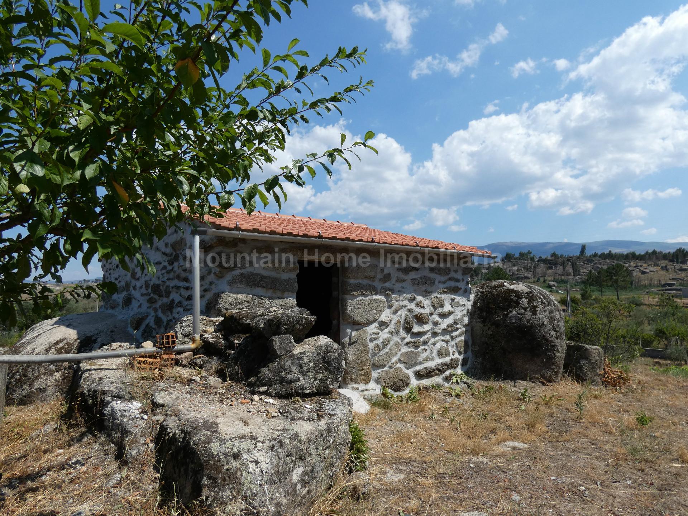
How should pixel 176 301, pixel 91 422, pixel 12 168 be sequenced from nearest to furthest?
1. pixel 12 168
2. pixel 91 422
3. pixel 176 301

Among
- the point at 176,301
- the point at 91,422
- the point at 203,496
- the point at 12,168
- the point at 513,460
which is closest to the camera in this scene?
the point at 12,168

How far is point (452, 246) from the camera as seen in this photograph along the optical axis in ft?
24.2

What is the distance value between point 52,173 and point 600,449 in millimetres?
5552

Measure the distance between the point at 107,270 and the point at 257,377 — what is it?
5.59m

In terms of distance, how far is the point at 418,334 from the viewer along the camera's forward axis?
696cm

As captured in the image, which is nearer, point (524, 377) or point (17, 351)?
point (17, 351)

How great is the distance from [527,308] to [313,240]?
4057mm

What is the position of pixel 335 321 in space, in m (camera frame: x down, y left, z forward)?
(0.97, 0.12, 6.48)

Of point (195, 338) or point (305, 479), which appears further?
point (195, 338)

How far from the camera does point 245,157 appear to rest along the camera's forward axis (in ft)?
6.84

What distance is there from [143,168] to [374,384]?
5430 mm

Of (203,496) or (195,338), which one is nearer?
(203,496)

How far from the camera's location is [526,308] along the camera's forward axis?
23.6ft

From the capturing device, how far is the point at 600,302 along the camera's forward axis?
9.68 meters

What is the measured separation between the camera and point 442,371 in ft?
23.3

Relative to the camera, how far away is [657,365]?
1399 cm

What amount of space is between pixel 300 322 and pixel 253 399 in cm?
80

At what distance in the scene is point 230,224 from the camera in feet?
16.5

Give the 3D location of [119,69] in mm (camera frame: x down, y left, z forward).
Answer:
(-568, 676, 1266)

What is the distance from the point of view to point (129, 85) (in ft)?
5.16

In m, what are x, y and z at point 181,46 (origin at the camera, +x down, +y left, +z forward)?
(-0.70, 0.54, 1.38)

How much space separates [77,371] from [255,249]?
2.30 meters
